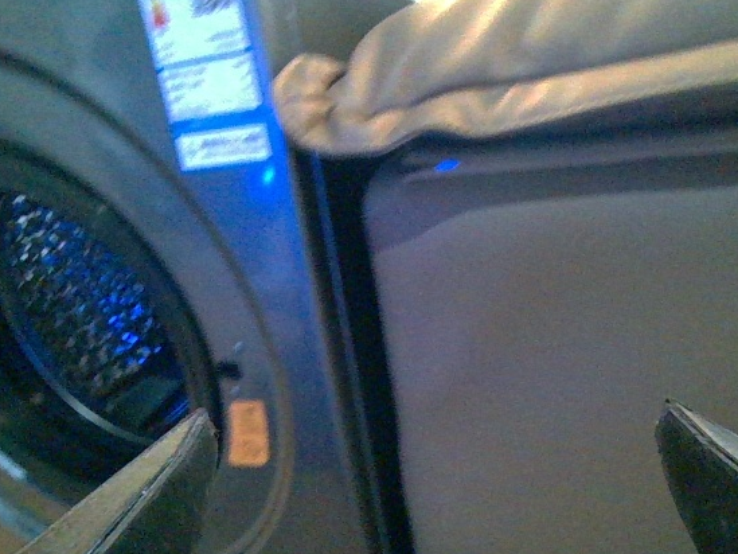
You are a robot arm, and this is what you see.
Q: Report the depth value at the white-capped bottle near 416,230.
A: No white-capped bottle visible.
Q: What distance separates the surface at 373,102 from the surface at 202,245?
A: 154 mm.
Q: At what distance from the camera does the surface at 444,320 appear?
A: 337 mm.
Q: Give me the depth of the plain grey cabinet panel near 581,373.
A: 315 mm.
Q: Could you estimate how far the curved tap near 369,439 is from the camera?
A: Not in this picture.
